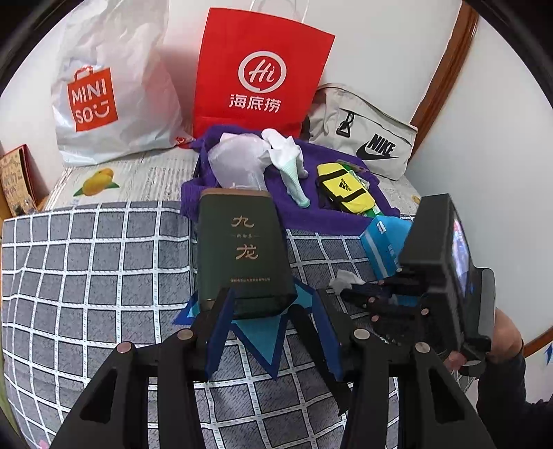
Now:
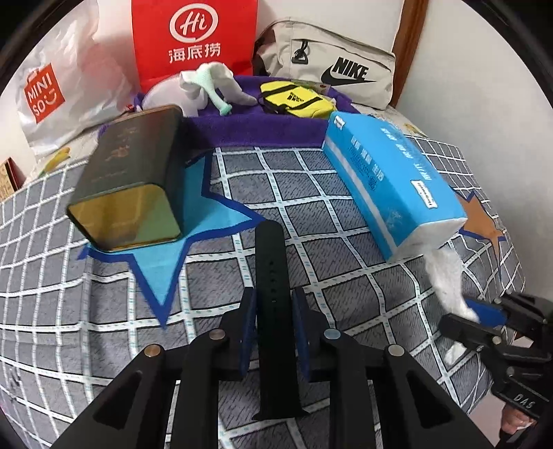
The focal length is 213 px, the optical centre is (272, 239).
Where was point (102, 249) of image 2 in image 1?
hidden
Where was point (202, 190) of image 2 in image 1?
hidden
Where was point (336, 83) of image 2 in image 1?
[367, 158]
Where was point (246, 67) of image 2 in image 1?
[296, 128]
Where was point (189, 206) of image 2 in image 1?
hidden
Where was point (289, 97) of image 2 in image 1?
[341, 185]
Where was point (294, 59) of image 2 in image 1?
[339, 130]
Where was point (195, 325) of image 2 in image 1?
[297, 376]
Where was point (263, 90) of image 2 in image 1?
[320, 172]
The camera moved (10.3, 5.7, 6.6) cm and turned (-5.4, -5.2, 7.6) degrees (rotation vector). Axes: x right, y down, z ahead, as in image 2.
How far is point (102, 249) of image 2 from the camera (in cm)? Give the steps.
Same point in image 1: hidden, so can't triangulate
Estimated depth ~ 13.2 cm
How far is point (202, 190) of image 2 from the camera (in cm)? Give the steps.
Same point in image 1: hidden, so can't triangulate
Estimated depth ~ 17.9 cm
